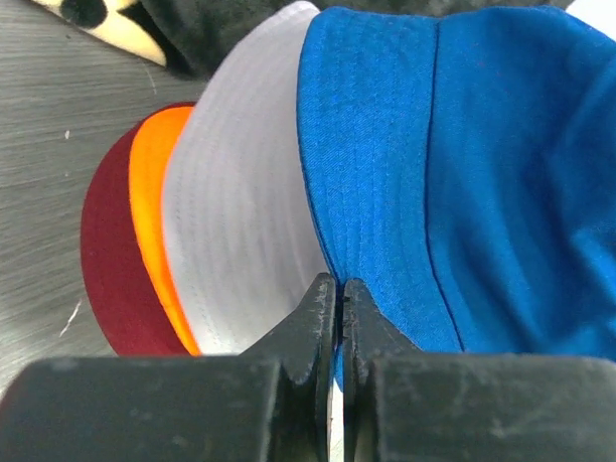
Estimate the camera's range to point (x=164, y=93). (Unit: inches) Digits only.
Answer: 14.4
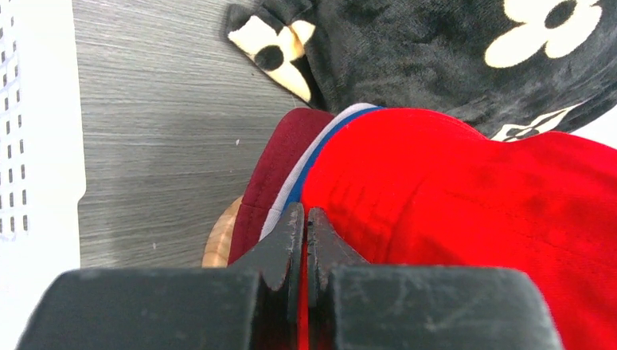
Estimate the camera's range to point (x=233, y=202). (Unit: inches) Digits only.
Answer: 11.9
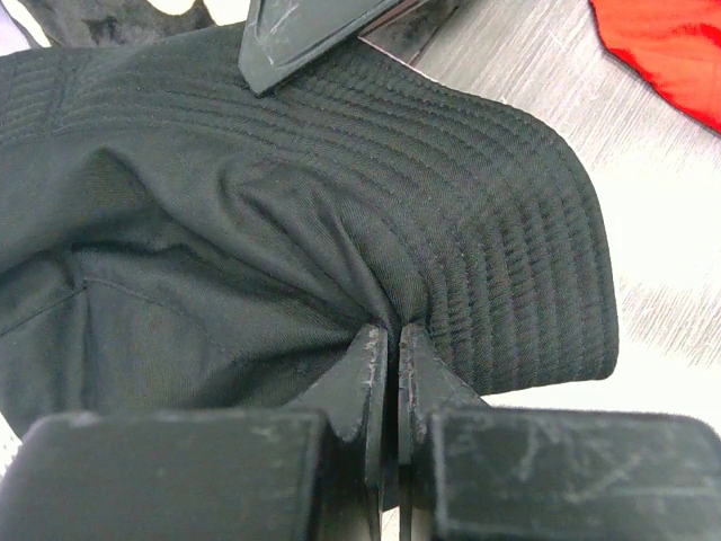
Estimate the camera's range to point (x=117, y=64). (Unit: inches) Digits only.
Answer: 7.5
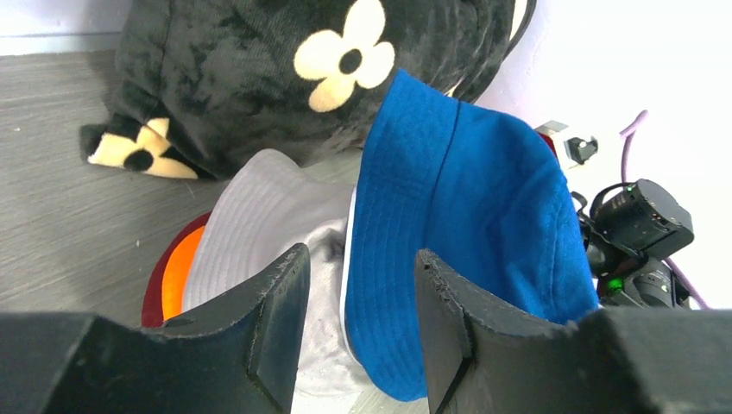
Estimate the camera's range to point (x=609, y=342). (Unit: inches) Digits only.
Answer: 1.4
